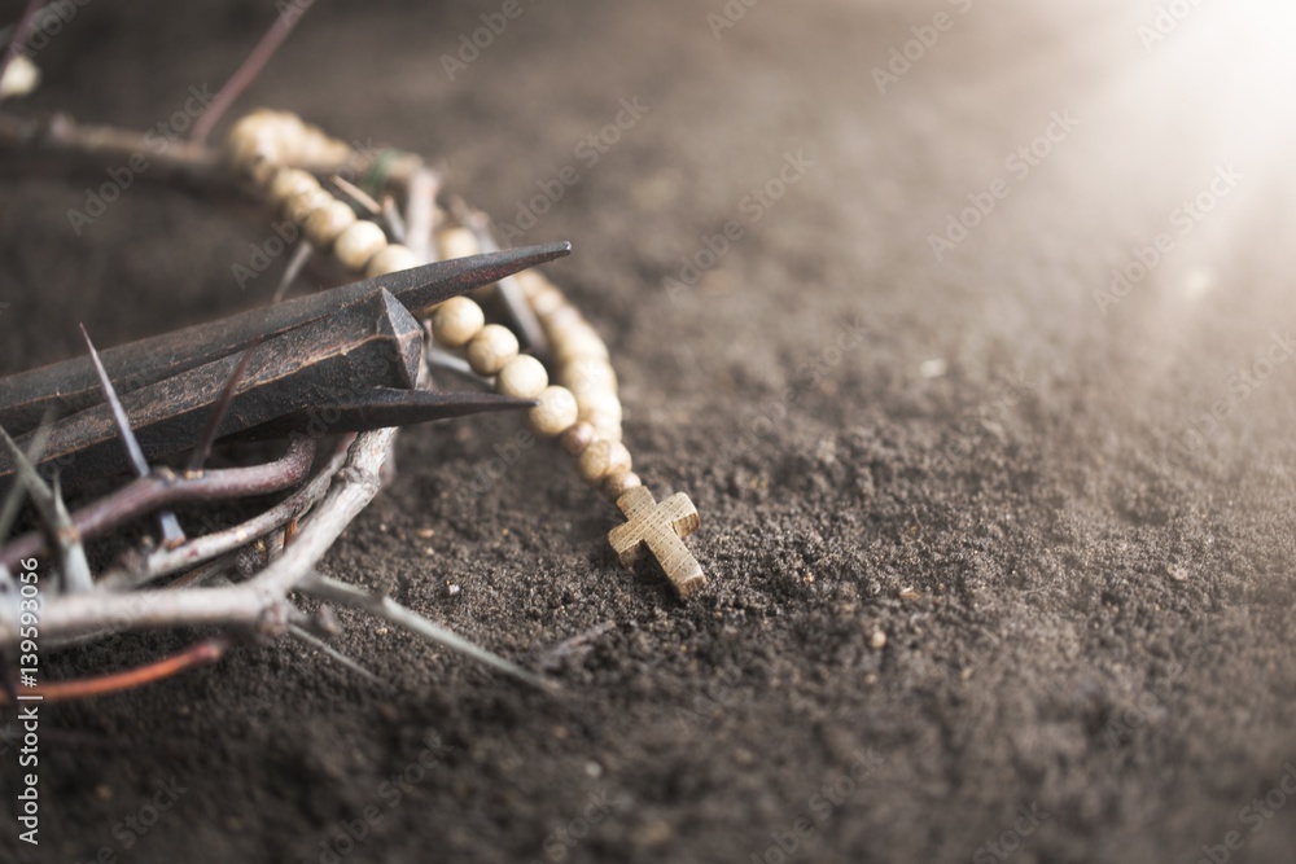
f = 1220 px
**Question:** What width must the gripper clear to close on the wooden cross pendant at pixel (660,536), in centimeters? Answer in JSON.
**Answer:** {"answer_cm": 1.6}

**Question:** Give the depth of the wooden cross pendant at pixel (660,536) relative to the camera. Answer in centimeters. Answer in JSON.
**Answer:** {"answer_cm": 21.5}

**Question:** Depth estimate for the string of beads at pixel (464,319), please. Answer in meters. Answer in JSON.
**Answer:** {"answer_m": 0.217}

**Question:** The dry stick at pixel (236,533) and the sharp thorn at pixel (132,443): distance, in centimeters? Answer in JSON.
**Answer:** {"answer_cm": 2.1}

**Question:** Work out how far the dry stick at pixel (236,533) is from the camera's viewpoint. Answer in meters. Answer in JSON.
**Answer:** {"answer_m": 0.192}

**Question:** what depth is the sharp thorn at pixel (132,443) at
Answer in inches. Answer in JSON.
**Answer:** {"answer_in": 7.1}

